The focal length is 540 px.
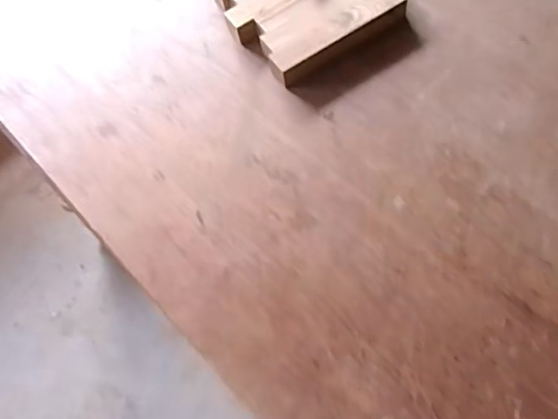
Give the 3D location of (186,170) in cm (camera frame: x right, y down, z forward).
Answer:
(-13.9, -6.1, 81.7)

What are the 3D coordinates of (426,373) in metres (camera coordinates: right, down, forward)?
(0.177, 0.194, 0.667)

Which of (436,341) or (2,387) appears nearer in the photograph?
(436,341)

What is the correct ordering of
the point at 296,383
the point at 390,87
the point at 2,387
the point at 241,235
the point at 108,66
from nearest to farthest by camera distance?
the point at 296,383 → the point at 241,235 → the point at 390,87 → the point at 108,66 → the point at 2,387

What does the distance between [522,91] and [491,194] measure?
7.39 inches

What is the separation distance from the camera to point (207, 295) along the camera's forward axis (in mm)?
728

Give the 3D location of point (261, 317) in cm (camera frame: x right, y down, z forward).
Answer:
(-2.2, 13.5, 70.7)

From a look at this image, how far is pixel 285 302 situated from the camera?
715mm

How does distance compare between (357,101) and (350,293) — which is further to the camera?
(357,101)

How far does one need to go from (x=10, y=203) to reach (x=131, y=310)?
0.545m

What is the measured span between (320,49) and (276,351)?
0.465m

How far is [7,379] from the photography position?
1442 mm

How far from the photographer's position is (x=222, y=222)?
0.778 meters

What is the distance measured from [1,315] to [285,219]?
109.8 centimetres

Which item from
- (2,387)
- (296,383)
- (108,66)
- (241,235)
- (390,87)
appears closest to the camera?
(296,383)

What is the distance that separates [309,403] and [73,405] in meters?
0.967

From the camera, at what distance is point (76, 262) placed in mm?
1552

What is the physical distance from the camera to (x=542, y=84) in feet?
2.674

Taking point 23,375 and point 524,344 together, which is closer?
point 524,344

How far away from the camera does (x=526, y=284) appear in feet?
2.310

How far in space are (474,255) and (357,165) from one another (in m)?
0.206

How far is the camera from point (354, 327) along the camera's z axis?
701 millimetres

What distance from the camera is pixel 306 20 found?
0.867 m
